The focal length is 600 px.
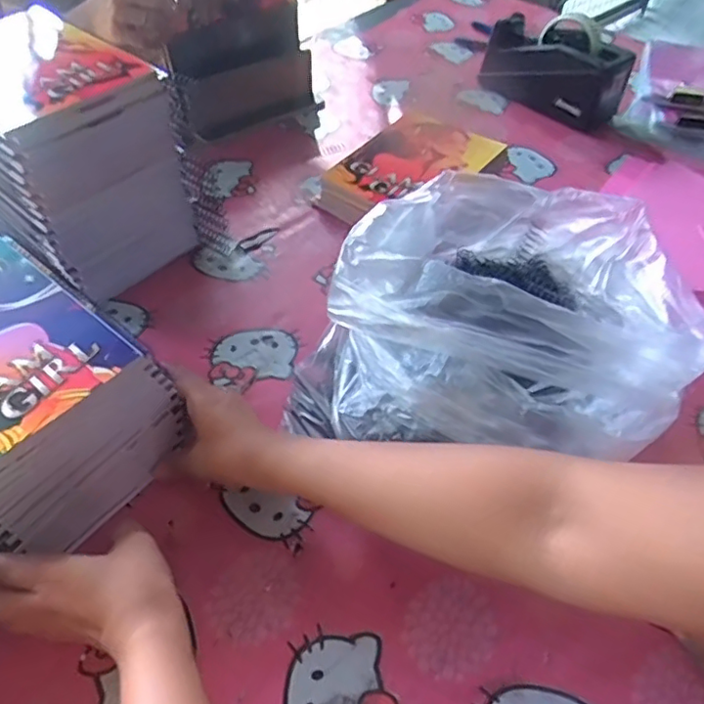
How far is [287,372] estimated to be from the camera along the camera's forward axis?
568mm

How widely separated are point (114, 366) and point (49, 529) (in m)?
0.126

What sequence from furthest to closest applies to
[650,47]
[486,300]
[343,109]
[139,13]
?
1. [650,47]
2. [343,109]
3. [139,13]
4. [486,300]

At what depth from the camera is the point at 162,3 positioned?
0.723m

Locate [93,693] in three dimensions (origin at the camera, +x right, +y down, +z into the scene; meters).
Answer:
(-0.170, 0.224, 0.391)

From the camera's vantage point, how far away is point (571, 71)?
2.743 ft

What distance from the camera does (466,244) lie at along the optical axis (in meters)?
0.598

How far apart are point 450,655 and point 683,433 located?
0.944ft

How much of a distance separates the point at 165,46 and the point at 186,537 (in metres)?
0.611

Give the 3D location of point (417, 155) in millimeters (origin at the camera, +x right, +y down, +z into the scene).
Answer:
(80, -241, 739)

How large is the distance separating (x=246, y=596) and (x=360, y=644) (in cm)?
8.8

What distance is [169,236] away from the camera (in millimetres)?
644

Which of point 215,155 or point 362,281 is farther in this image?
point 215,155

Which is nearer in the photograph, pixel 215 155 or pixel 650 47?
pixel 215 155

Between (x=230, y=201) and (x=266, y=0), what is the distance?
0.308 m

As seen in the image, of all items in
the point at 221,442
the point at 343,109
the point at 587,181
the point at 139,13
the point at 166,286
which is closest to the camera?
the point at 221,442

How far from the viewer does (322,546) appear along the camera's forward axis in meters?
0.460

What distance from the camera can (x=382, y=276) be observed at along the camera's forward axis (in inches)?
16.27

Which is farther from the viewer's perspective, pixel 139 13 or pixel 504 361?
pixel 139 13

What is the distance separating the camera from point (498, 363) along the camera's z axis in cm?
40.0

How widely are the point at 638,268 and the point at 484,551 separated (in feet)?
0.923

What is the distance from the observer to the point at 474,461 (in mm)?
351

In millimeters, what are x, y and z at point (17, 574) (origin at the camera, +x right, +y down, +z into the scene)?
(-211, 140, 375)
